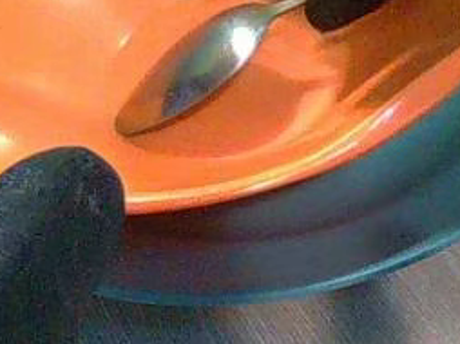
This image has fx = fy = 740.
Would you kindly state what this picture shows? The picture shows a close view of a silver spoon lying in a shiny orange dish, with a dark teal dish beneath it and black gripper fingers at the edges.
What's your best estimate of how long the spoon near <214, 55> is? ~2.7 inches
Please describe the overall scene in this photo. A metallic spoon rests in a glossy orange dish, which sits on or above a larger dark teal dish. Beneath them is a greyish-brown surface with fine lines. Black, rounded gripper fingers are visible at the left and upper right edges.
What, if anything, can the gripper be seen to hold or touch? Nothing is clearly held; contact is uncertain
